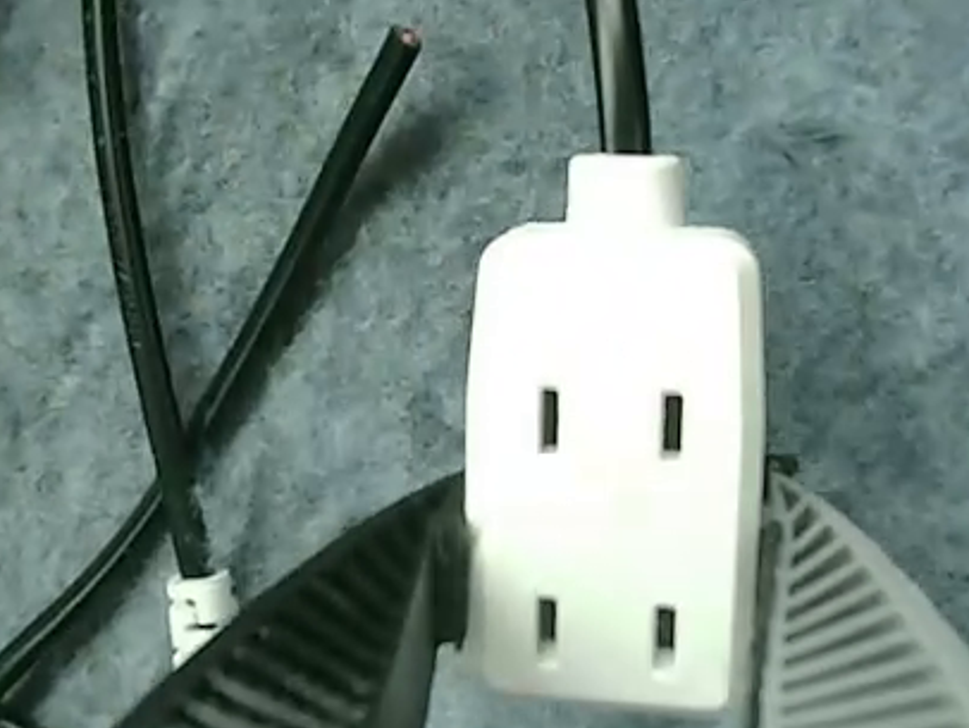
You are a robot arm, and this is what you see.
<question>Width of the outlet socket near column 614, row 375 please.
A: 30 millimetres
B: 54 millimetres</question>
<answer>A</answer>
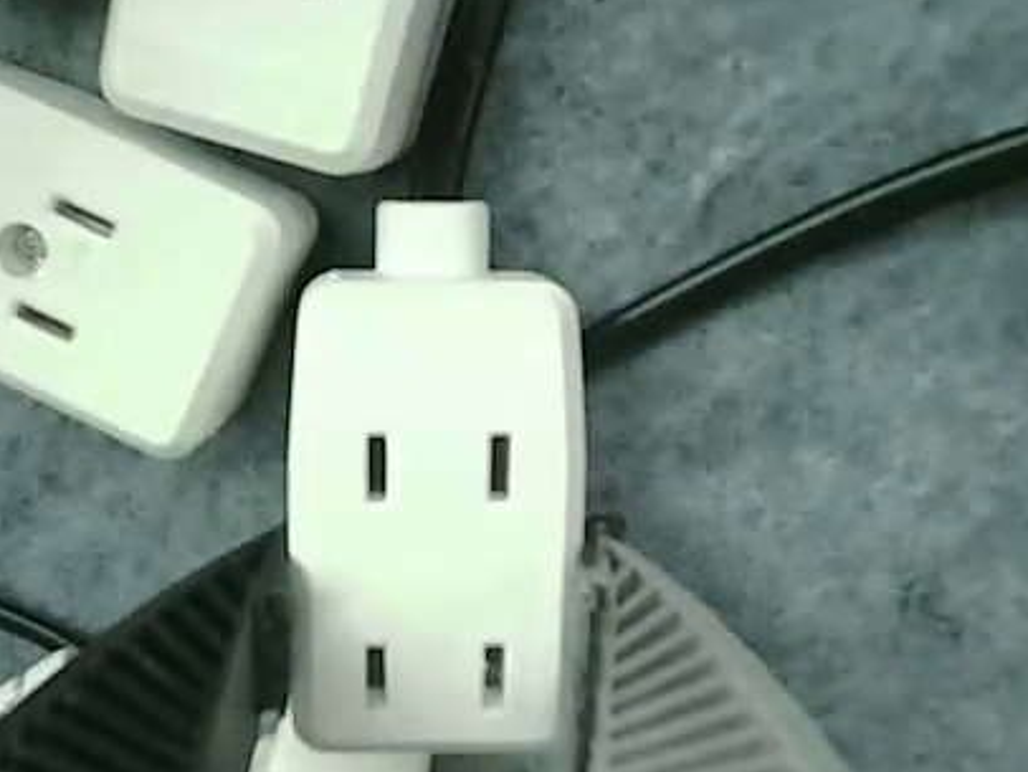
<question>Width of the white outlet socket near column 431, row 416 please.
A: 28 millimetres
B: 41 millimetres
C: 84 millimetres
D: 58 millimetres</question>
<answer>A</answer>
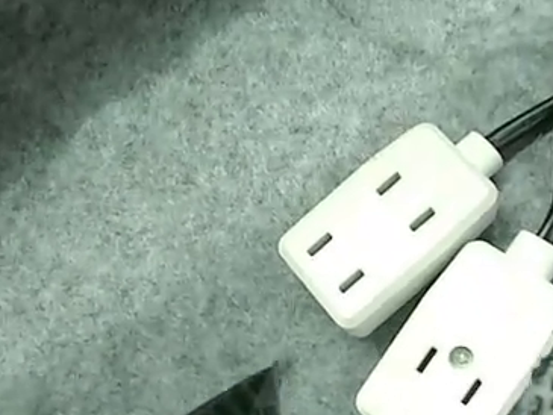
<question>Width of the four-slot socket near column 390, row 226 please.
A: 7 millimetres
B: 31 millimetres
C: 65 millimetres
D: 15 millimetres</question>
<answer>B</answer>
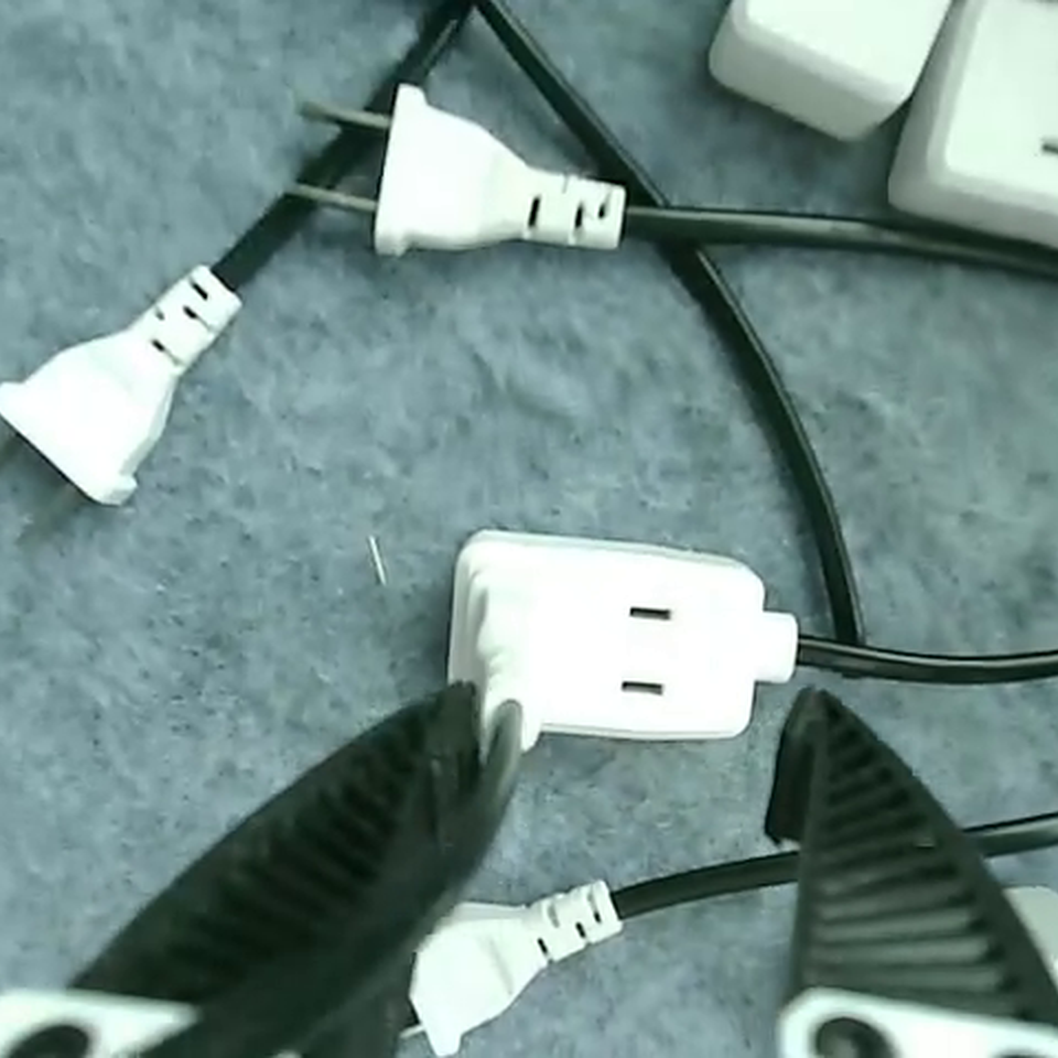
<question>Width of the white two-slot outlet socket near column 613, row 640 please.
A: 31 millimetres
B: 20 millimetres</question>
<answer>A</answer>
